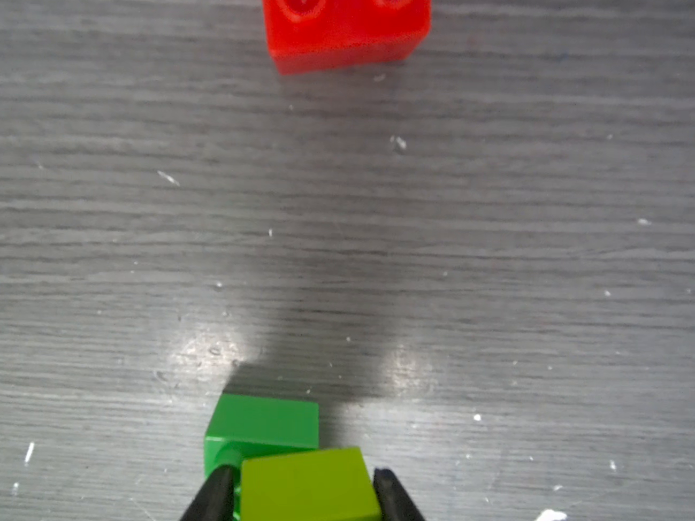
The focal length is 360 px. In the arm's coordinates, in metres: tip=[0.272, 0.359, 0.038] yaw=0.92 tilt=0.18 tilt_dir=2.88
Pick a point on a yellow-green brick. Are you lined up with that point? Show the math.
Yellow-green brick: at (309, 496)
Going straight down, the gripper lands at: (314, 486)
Offset right in the image: about -0.001 m
Offset up in the image: about 0.009 m (measured parallel to the ground, though from here the point appears below the landing spot)
Image right, in the arm's axes = (cos(yaw), sin(yaw)) = (cos(0.92), sin(0.92)) = (0.606, 0.796)
Image up, in the arm's axes = (-sin(yaw), cos(yaw)) = (-0.796, 0.606)
Move = offset right * image right + offset up * image up = -0.001 * (0.606, 0.796) + 0.009 * (-0.796, 0.606) = (-0.008, 0.005) m
New position = tip + move = (0.272, 0.359) + (-0.008, 0.005) = (0.264, 0.364) m
Length of the move = sqrt((-0.008)^2 + 0.005^2) = 0.009 m
Lined up (within 0.02 m)? 0.009 < 0.02, so yes
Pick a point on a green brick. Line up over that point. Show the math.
Green brick: at (264, 421)
Going straight down, the gripper lands at: (314, 486)
Offset right in the image: about -0.016 m
Offset up in the image: about 0.009 m
Image right, in the arm's axes = (cos(yaw), sin(yaw)) = (cos(0.92), sin(0.92)) = (0.606, 0.796)
Image up, in the arm's axes = (-sin(yaw), cos(yaw)) = (-0.796, 0.606)
Move = offset right * image right + offset up * image up = -0.016 * (0.606, 0.796) + 0.009 * (-0.796, 0.606) = (-0.017, -0.007) m
New position = tip + move = (0.272, 0.359) + (-0.017, -0.007) = (0.255, 0.352) m
Length of the move = sqrt((-0.017)^2 + (-0.007)^2) = 0.018 m
Lined up to begin with (within 0.02 m)? 0.018 < 0.02, so yes
